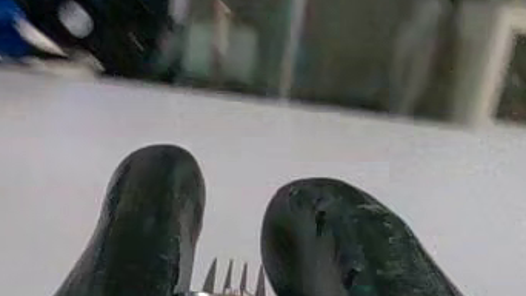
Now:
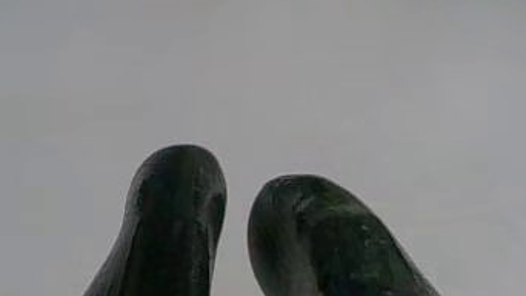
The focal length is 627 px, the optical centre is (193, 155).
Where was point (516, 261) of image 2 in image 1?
out of view
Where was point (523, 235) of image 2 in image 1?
out of view
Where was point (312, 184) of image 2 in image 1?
on the gripper
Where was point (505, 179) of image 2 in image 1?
out of view
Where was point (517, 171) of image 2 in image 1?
out of view
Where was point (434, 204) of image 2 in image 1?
out of view
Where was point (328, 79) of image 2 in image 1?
out of view
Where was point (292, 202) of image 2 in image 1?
on the gripper
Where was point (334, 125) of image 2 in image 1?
out of view
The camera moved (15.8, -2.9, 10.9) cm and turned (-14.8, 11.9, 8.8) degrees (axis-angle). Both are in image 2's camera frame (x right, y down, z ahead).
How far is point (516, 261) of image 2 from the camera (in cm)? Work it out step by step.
Match in image 1: out of view, so can't triangulate
Depth ≈ 22.5 cm
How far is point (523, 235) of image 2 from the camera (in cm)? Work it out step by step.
Match in image 1: out of view, so can't triangulate
Depth ≈ 24.0 cm
